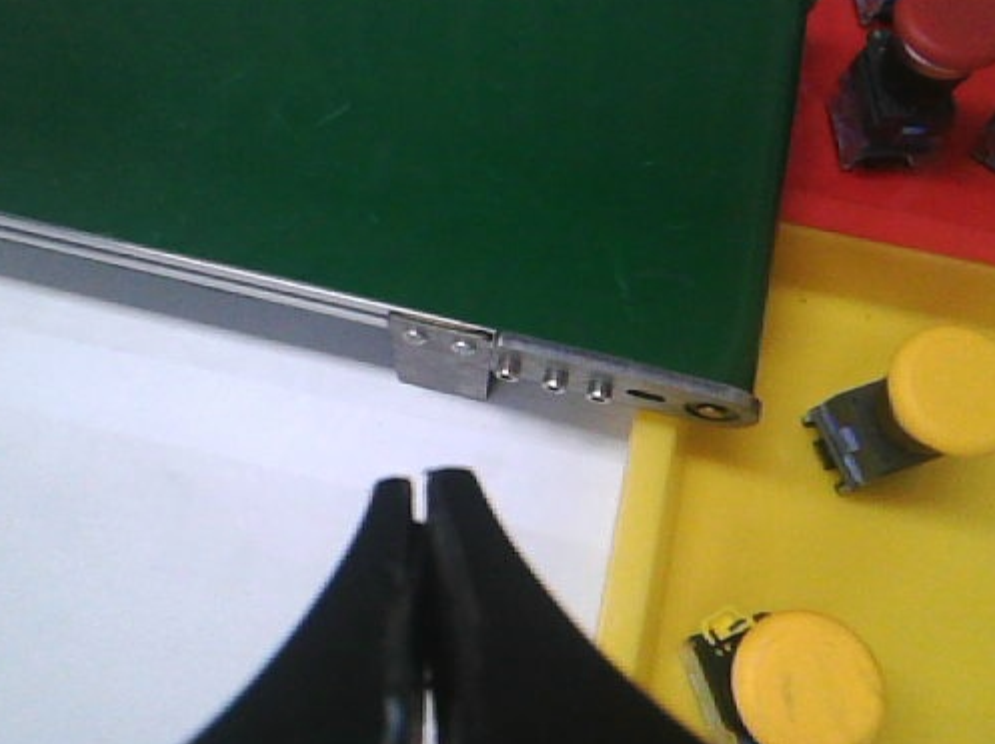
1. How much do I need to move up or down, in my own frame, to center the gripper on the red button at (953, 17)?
Roughly 1.5 inches up.
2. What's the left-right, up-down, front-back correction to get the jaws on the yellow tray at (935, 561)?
It's 6.7 inches right, 5.3 inches down and 7.2 inches forward.
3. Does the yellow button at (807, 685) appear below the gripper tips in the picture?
Yes.
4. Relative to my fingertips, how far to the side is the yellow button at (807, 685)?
3.8 inches right or so.
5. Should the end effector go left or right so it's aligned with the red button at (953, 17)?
Right.
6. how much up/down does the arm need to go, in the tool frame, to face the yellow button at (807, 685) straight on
Moving 4.5 inches down aligns it.
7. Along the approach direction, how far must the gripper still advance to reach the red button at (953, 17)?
The red button at (953, 17): 9.3 inches.
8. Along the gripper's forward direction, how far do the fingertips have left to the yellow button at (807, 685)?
4.1 inches along the approach axis.
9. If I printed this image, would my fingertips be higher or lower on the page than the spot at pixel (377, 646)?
The fingertips are higher in the image.
